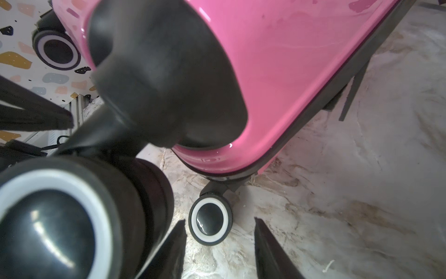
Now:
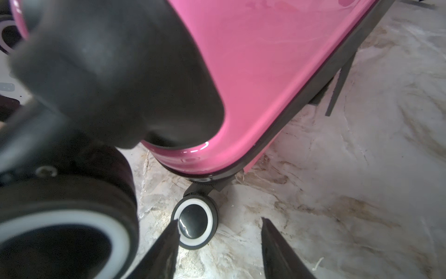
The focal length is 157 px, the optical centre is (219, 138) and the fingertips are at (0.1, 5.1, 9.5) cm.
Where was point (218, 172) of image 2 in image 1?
[235, 172]
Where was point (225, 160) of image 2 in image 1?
[243, 161]
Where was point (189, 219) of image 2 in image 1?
[206, 217]
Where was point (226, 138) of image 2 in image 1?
[244, 141]
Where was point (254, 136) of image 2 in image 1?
[270, 140]
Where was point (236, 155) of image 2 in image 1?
[253, 157]
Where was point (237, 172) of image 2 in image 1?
[253, 173]
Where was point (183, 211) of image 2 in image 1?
[200, 209]
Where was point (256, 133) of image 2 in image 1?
[272, 137]
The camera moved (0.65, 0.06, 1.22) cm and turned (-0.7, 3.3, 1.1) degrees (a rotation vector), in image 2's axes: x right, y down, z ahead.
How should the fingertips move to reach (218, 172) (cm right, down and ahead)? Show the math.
Match in image 1: (235, 172)
Lens distortion: small
With the camera's turn undone = (235, 172) rotated by (0.7, -3.3, -1.1) degrees = (227, 170)
Disparity in x = 227 - 218 = 9 px, too small to triangulate
Depth ≈ 10.4 cm
Right of the camera ≈ -0.1 cm
Down from the camera ≈ 2.1 cm
From the fingertips = (right, down, depth) - fingertips = (-0.1, 2.1, 10.4) - (0.1, 5.1, 9.5) = (-0.2, -3.0, 0.9) cm
Between the fingers? no
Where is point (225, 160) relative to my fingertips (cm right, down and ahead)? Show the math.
Match in image 1: (243, 161)
Lens distortion: small
With the camera's turn undone = (243, 161) rotated by (0.7, -3.3, -1.1) degrees = (234, 159)
Disparity in x = 234 - 225 = 9 px, too small to triangulate
Depth ≈ 9.7 cm
Right of the camera = (x - centre x) * depth / focal length = (225 - 219) * 9.7 / 157 = 0.4 cm
Down from the camera = (y - centre y) * depth / focal length = (160 - 138) * 9.7 / 157 = 1.4 cm
From the fingertips = (right, down, depth) - fingertips = (0.4, 1.4, 9.7) - (0.1, 5.1, 9.5) = (0.3, -3.7, 0.2) cm
Between the fingers? no
